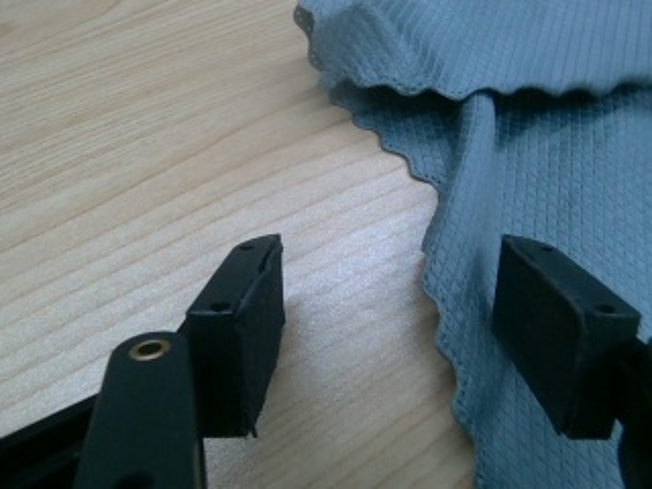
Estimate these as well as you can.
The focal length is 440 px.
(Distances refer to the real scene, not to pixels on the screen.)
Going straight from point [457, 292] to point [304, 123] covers 8.2 cm.
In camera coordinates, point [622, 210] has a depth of 10.6 cm.
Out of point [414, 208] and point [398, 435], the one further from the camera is point [414, 208].
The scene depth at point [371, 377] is 10.2 cm.
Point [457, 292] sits 8.8 cm from the camera.
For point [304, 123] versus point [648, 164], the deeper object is point [304, 123].
